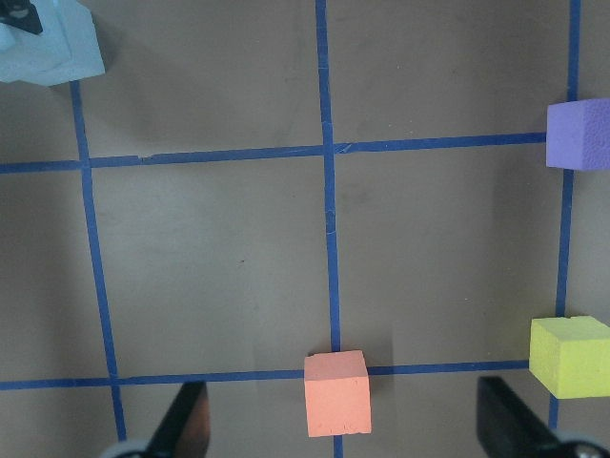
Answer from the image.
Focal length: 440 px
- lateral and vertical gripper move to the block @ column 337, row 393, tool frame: 2 cm right, 13 cm down.
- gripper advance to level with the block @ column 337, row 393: 25 cm.
